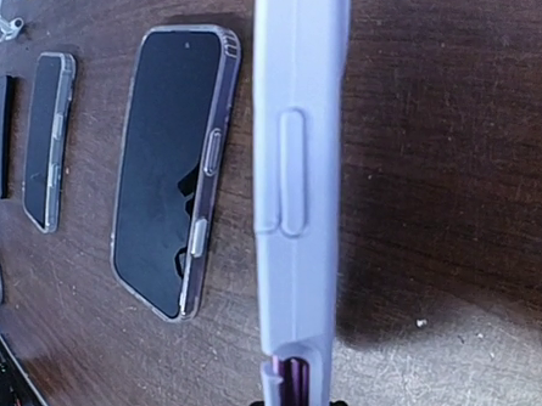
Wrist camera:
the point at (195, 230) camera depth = 19.1 cm
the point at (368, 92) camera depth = 14.4 cm
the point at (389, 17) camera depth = 13.6 cm
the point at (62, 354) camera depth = 34.3 cm
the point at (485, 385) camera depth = 11.9 cm
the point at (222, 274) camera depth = 19.5 cm
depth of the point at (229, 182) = 18.9 cm
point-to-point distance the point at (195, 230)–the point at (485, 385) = 13.9 cm
